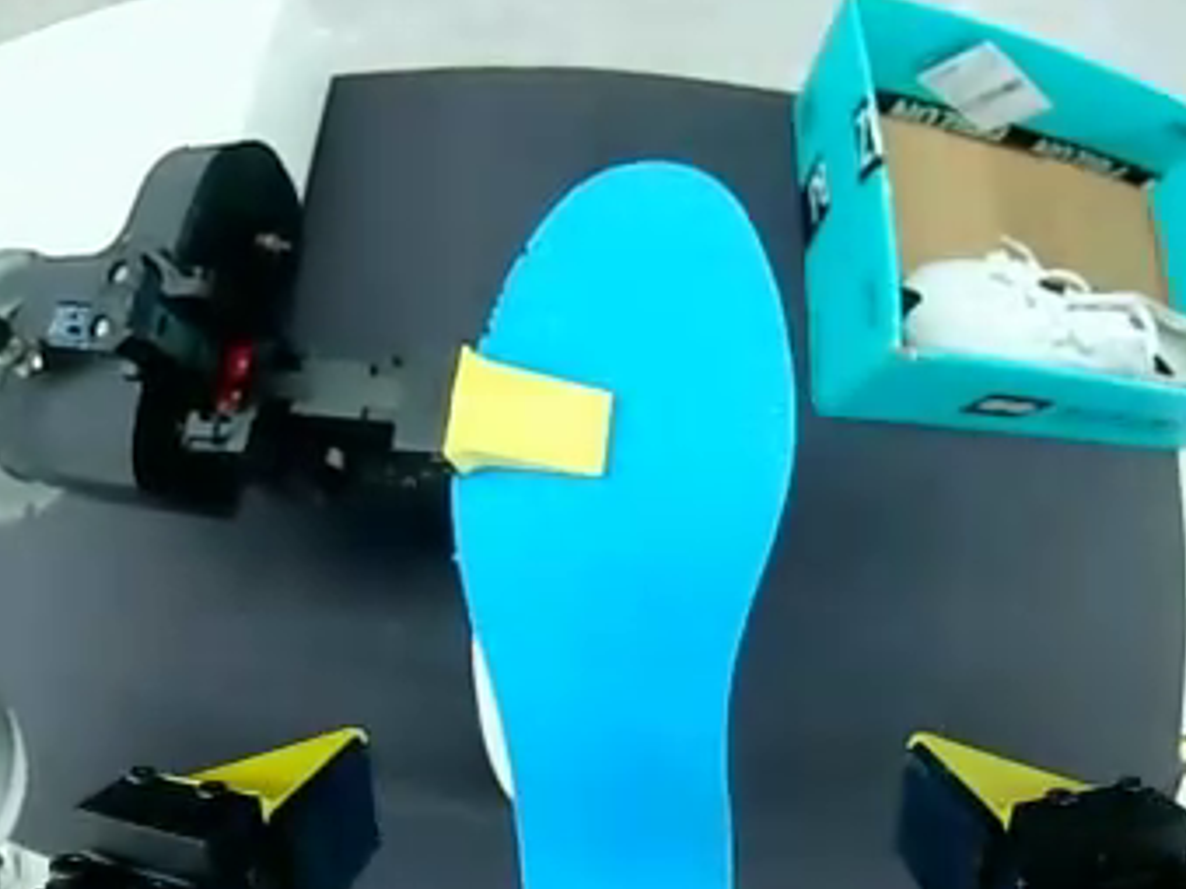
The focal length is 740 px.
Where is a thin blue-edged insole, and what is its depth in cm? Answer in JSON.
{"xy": [610, 586], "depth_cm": 18.6}
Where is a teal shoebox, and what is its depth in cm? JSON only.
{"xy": [953, 131], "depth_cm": 57.8}
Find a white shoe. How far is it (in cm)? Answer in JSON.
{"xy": [998, 306], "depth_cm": 48.3}
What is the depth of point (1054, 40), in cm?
157.8
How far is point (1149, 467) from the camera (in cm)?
56.4
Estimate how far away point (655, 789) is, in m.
0.185
